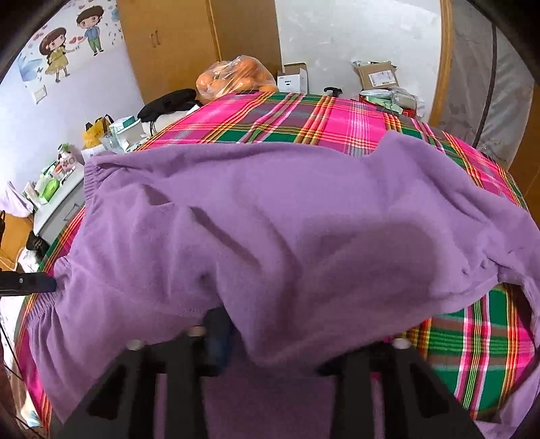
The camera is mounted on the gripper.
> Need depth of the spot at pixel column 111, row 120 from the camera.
78.7 cm
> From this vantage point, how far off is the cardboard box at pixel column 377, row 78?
68.0 cm
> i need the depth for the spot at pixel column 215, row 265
12.5 cm
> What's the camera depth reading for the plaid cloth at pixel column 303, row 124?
27.1 cm
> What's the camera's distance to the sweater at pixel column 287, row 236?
14.2 cm
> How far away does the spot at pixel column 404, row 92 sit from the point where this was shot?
63.6 cm
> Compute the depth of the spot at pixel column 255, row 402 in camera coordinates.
8.8 cm
